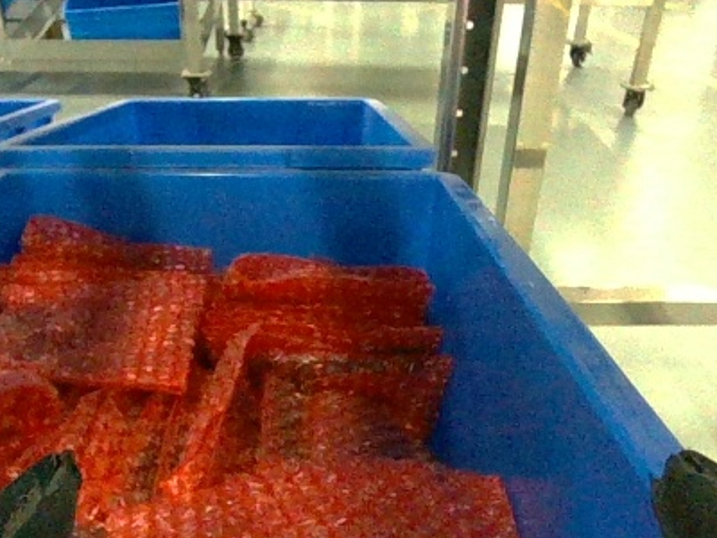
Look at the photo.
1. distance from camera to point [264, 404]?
38.9 centimeters.
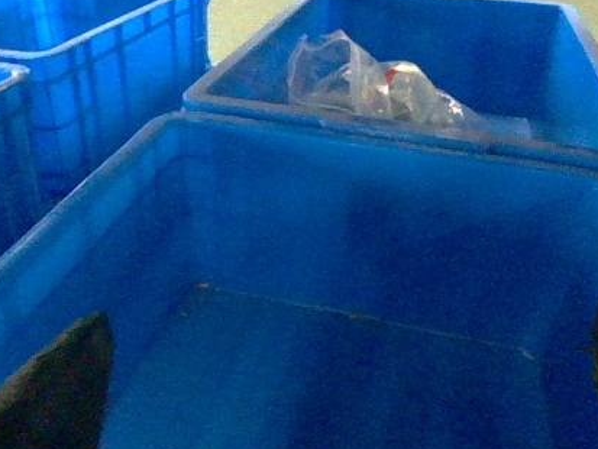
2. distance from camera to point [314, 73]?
67.7 centimeters.
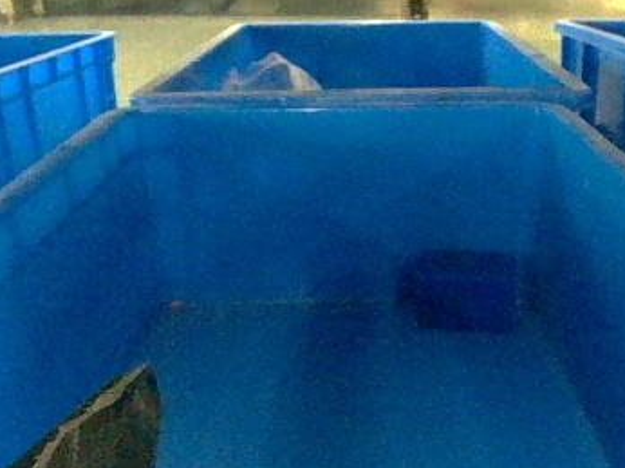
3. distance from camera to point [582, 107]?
53.7 centimeters.
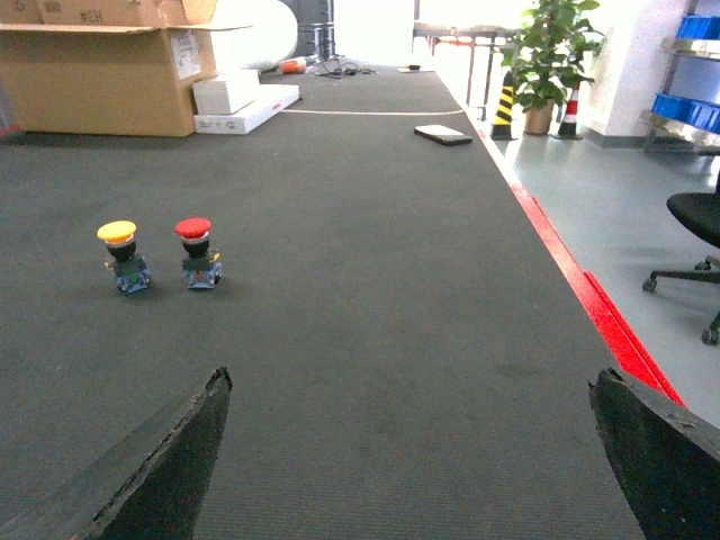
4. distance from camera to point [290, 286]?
54.8 centimeters.
